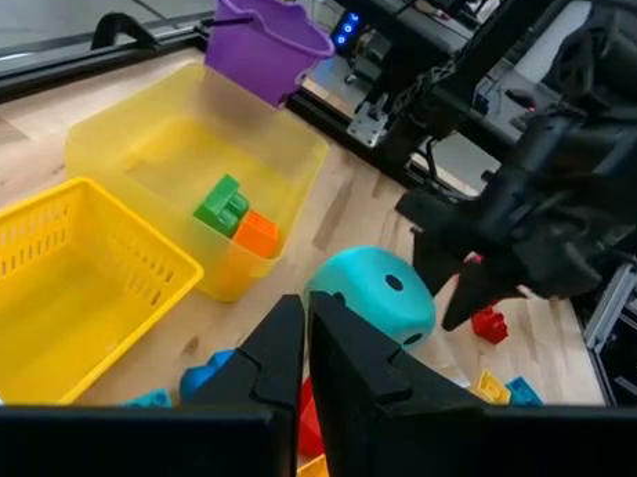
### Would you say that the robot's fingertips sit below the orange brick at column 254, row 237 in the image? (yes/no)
yes

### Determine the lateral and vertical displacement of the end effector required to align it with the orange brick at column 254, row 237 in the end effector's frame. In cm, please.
1.8 left, 6.9 down

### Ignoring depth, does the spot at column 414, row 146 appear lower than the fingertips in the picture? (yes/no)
no

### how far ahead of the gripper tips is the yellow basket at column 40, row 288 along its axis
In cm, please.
17.9

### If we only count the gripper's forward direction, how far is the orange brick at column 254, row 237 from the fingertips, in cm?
23.6

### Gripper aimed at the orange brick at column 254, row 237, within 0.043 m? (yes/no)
no

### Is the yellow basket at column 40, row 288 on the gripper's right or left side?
left

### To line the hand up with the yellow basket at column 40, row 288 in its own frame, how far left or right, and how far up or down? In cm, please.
16.4 left, 8.5 down

